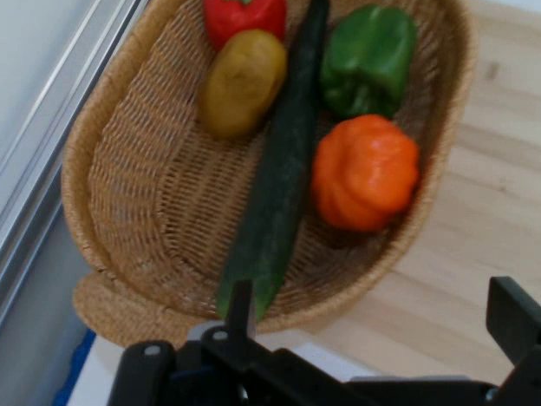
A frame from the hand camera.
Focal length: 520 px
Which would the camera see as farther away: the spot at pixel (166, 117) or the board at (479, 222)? the spot at pixel (166, 117)
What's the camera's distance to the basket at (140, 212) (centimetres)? 43 cm from the camera.
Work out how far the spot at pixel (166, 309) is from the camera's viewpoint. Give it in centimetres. Close to 30 cm.
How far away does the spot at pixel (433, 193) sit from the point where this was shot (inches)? 13 in.
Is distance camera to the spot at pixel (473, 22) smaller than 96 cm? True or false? True
